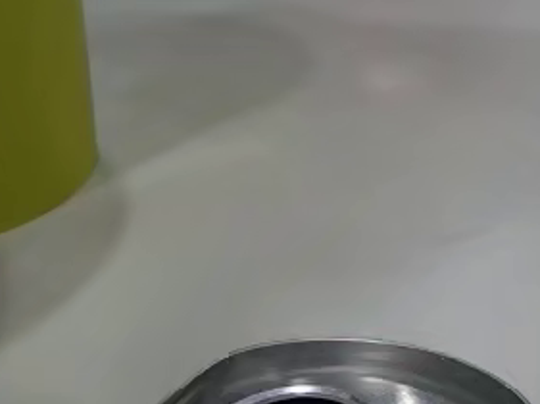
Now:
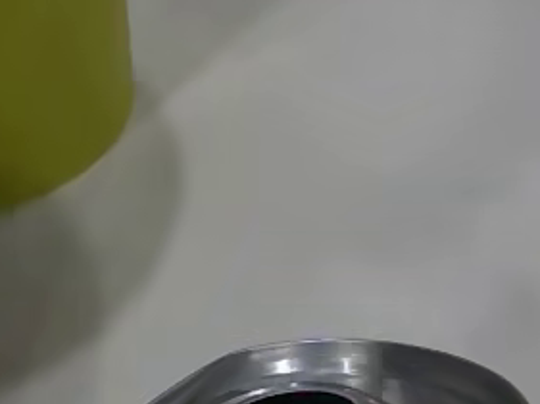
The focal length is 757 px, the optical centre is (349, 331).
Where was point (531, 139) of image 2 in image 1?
[508, 200]
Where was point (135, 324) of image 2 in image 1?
[31, 344]
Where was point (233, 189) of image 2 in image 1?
[175, 236]
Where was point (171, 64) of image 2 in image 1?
[140, 147]
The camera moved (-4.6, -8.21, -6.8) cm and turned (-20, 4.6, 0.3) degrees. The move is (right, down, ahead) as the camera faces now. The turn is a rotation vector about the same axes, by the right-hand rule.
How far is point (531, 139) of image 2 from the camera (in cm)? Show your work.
In image 1: (508, 200)
Lens distortion: small
Corrected for the turn = (508, 200) rotated by (20, -4.6, -0.3) degrees = (460, -99)
Parallax in y = -99 - 139 = -238 px
Pixels from centre = -99 - 331 = -430 px
Depth = (focal length * move down - pixels from centre * move ahead) / parallax = (757 * (-8.21) - (-430) * (-6.8)) / (-238) = (-6214.97 - 2924) / (-238) = -9138.97 / (-238) = 38.4 cm
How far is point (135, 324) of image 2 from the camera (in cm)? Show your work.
In image 1: (31, 344)
Lens distortion: small
Corrected for the turn = (31, 344) rotated by (20, -4.6, -0.3) degrees = (-66, 67)
Parallax in y = 67 - 324 = -257 px
Pixels from centre = 67 - 331 = -264 px
Depth = (focal length * move down - pixels from centre * move ahead) / parallax = (757 * (-8.21) - (-264) * (-6.8)) / (-257) = (-6214.97 - 1795.2) / (-257) = -8010.17 / (-257) = 31.2 cm
